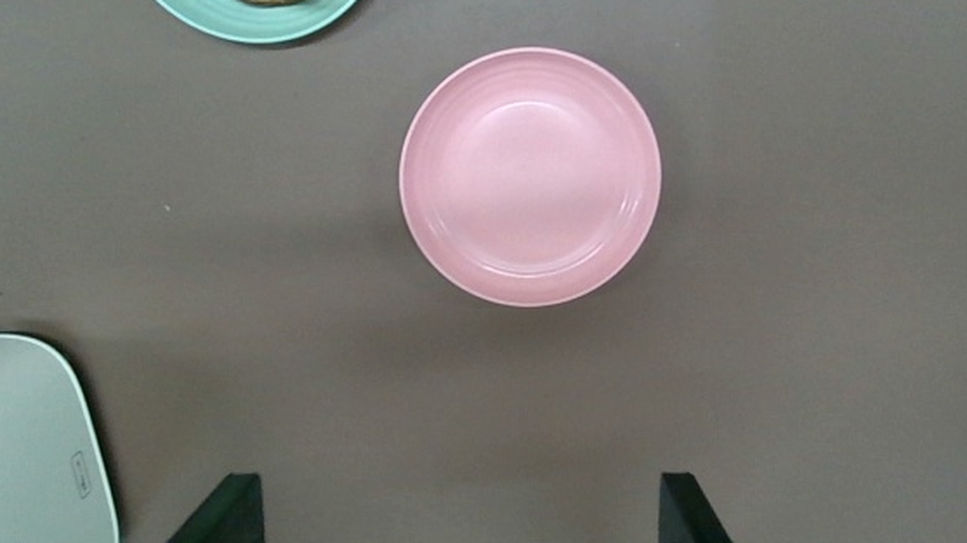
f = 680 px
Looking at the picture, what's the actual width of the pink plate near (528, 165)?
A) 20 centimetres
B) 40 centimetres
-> A) 20 centimetres
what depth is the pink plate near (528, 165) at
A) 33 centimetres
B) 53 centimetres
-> B) 53 centimetres
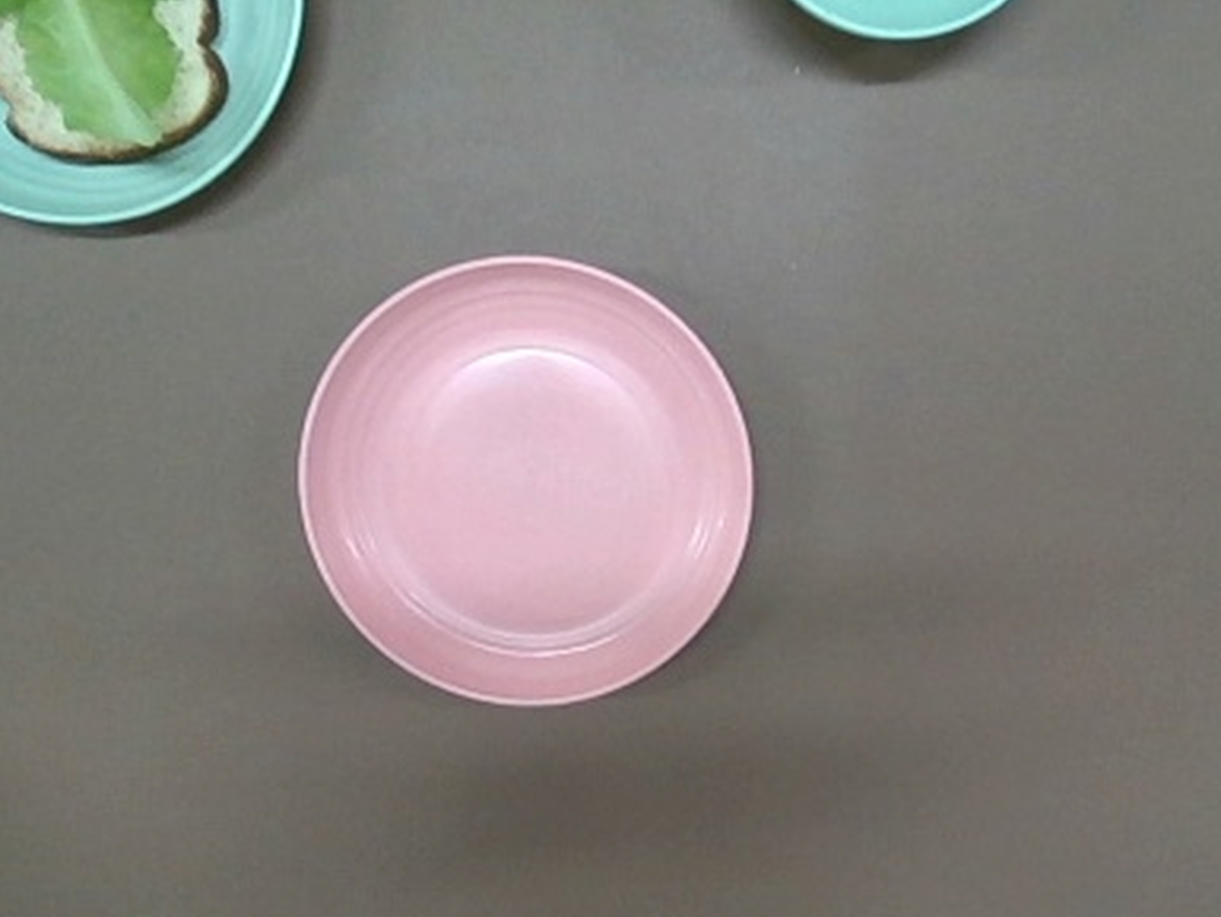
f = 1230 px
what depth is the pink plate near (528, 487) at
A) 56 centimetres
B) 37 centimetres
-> A) 56 centimetres
